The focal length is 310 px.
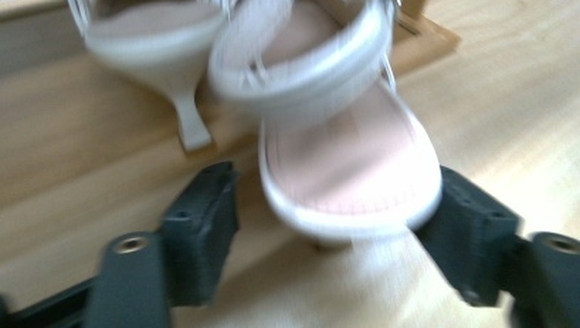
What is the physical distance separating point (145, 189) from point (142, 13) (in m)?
0.080

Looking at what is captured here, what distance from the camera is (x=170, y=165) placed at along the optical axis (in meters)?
0.157

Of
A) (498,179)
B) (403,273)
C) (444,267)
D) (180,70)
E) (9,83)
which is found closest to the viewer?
(444,267)

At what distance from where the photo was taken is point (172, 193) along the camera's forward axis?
6.14 inches

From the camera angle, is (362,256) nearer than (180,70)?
No

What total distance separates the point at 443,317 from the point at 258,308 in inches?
2.93

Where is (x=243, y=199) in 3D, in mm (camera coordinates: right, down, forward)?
(-23, 18, 154)

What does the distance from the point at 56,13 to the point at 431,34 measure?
292 mm

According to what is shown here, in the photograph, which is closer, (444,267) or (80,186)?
(444,267)

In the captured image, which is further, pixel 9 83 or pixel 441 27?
pixel 441 27

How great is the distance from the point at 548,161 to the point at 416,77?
91 mm

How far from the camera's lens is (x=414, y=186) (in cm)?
8.1

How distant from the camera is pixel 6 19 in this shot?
23.8cm

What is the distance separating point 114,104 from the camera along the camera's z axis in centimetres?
18.6

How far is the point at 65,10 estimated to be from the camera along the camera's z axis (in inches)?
9.76

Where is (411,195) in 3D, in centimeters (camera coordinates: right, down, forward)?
(3.2, 0.8, 8.0)

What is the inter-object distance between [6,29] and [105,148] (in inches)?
6.27

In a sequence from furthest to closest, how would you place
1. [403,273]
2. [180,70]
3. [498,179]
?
1. [498,179]
2. [403,273]
3. [180,70]

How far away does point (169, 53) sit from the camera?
0.097 m

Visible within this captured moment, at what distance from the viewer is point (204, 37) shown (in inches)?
4.04

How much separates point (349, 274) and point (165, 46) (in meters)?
0.112

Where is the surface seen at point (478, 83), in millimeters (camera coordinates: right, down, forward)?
(128, -55, 208)

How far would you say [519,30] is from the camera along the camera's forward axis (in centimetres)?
24.6
